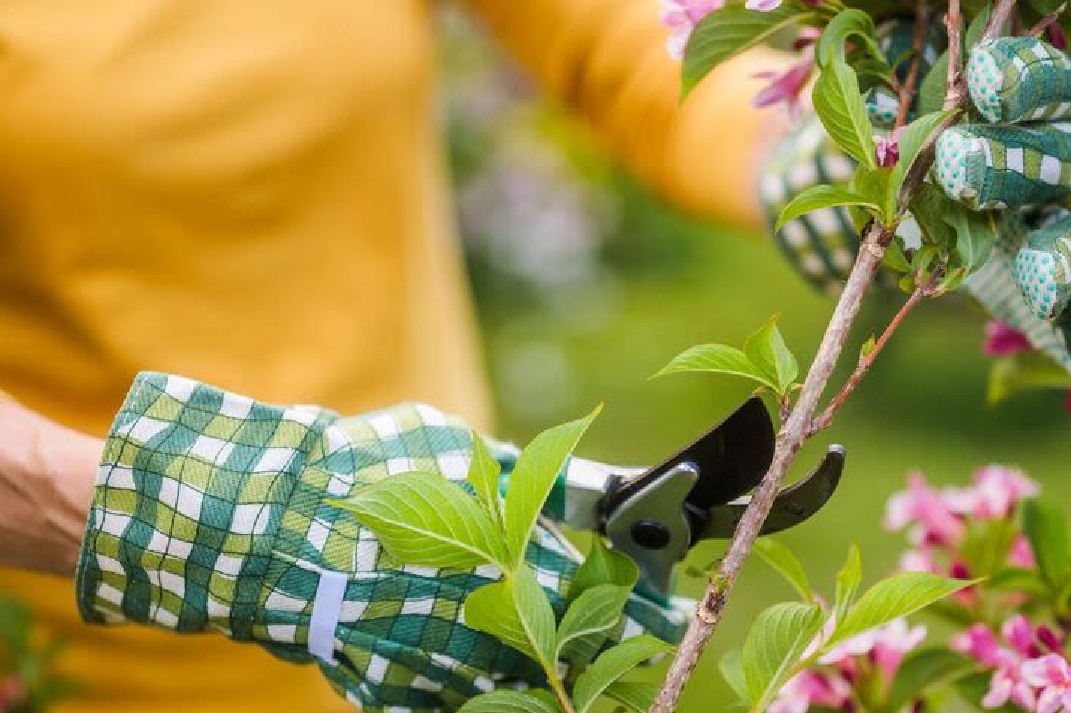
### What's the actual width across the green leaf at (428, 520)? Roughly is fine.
about 28 mm

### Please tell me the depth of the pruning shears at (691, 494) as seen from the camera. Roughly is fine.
about 795 mm

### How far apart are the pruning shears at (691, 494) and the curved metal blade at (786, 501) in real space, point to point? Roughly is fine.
about 44 mm

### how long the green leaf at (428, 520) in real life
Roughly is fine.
about 59 mm

